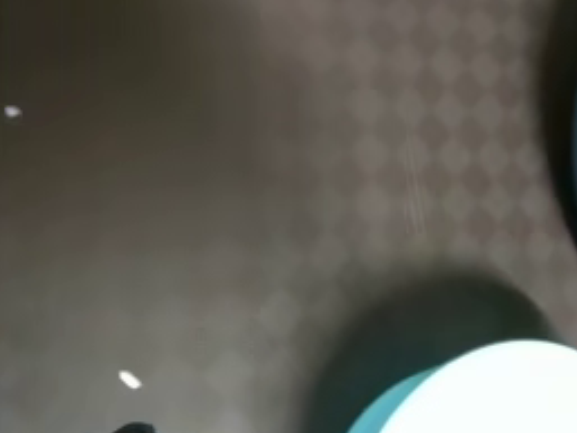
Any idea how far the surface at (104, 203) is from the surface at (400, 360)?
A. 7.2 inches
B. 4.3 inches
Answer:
B
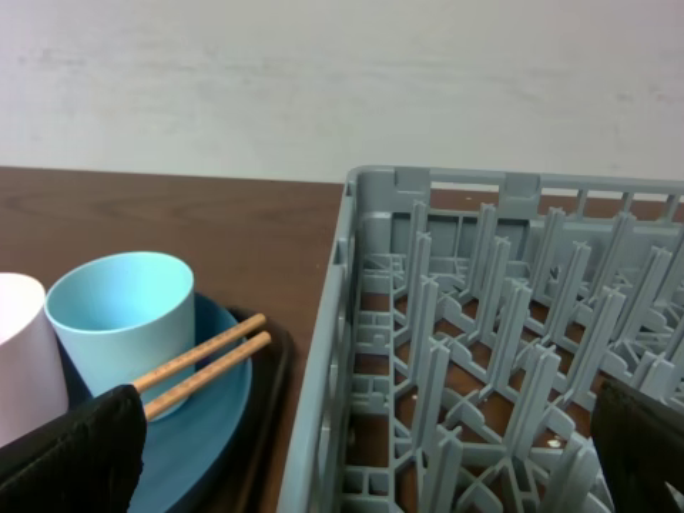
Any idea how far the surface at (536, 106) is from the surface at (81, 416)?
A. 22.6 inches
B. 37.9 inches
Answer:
A
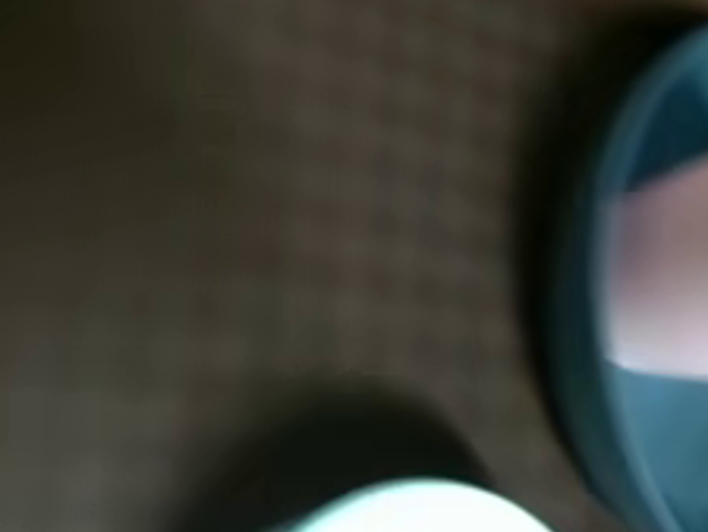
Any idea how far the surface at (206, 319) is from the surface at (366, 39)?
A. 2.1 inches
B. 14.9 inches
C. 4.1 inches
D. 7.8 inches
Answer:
C
